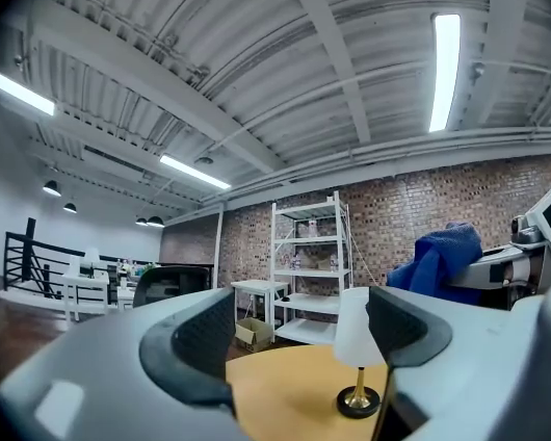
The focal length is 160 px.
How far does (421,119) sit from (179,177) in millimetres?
4308

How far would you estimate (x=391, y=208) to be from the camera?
1.857 m

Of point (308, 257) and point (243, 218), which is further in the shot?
point (243, 218)

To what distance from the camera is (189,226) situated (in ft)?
16.591

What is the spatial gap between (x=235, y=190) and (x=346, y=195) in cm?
231.8

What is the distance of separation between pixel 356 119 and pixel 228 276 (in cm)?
377.0

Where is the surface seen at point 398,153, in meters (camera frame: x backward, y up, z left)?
(-1.616, 0.911, -1.630)

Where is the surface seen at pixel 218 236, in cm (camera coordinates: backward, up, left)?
(-391.3, -40.5, 142.4)

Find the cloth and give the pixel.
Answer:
(440, 260)

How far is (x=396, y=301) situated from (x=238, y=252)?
3579 millimetres

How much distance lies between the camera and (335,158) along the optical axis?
1992 mm

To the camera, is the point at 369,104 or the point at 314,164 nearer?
the point at 369,104

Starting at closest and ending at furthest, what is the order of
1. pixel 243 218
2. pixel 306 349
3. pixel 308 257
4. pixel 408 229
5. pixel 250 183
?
pixel 306 349 → pixel 408 229 → pixel 308 257 → pixel 250 183 → pixel 243 218

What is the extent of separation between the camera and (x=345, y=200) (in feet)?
7.591

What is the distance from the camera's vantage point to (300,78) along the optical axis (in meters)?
1.281

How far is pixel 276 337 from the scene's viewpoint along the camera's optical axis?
1.994 m

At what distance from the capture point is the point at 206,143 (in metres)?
2.392

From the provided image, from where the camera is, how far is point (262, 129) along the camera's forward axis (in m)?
2.102
